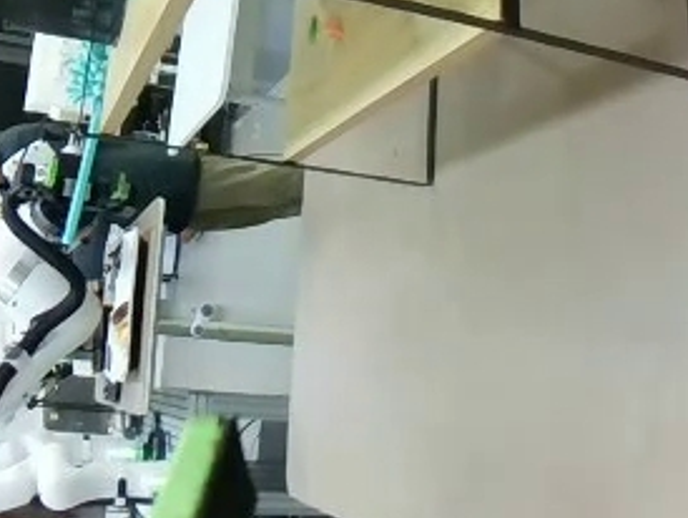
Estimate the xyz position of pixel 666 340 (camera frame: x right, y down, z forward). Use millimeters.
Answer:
(206, 55, 560)

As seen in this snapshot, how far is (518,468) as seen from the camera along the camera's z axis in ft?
2.321

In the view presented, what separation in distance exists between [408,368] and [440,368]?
7.7 cm

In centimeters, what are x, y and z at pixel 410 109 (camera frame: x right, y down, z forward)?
(7.2, -16.2, 97.8)

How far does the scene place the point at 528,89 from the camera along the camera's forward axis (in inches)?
29.58

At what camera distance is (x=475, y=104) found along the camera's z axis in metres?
0.840

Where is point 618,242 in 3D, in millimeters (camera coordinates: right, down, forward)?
(192, -9, 617)

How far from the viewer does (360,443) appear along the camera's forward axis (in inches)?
39.77

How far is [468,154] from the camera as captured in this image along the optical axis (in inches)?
33.26

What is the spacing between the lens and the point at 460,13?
0.514m

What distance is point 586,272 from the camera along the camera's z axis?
652 mm

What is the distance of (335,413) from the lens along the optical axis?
3.587ft

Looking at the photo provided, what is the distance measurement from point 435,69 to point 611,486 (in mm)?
310

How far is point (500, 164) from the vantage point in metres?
0.788

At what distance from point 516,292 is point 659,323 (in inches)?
7.20
